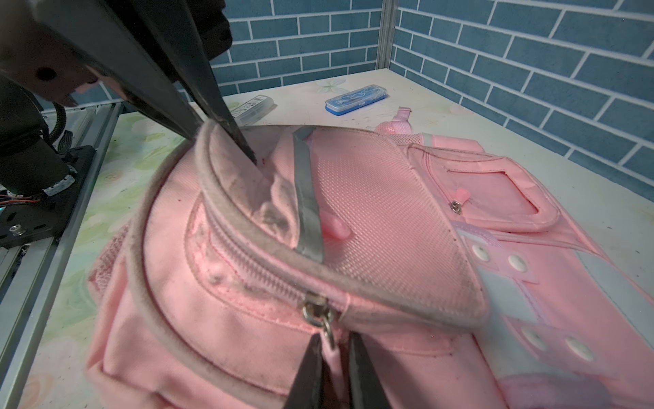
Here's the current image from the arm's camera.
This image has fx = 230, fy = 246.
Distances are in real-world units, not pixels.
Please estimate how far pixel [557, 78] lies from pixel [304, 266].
Roughly 56.2cm in a straight line.
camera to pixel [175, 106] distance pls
That's 8.9cm.
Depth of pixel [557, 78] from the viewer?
Looks like 39.6cm.
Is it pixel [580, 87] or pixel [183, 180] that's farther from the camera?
pixel [580, 87]
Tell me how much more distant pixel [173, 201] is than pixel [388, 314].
Something like 3.9cm.
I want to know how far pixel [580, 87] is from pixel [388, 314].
Roughly 53.5cm.
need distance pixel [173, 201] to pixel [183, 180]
Somewhere around 1.3cm.
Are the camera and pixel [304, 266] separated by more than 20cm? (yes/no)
no
